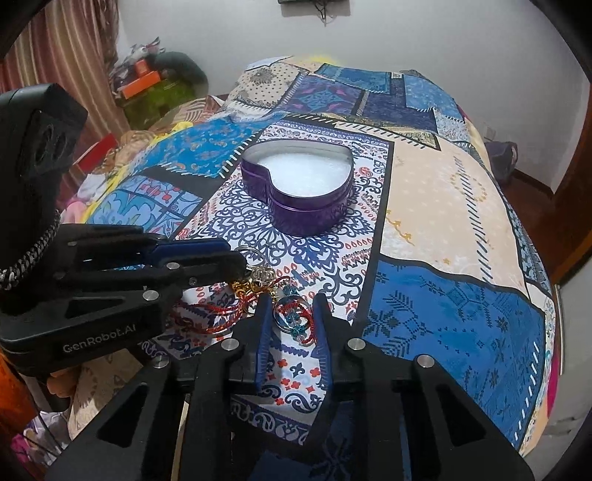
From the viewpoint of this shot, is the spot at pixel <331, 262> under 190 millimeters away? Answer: Yep.
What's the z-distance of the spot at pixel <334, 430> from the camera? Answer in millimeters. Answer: About 69 millimeters.
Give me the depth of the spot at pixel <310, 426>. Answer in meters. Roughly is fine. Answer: About 0.07 meters.
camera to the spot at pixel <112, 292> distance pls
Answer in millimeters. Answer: About 71 millimeters.
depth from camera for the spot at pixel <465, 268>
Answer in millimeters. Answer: About 142 millimeters.
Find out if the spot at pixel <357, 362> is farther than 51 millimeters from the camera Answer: Yep.
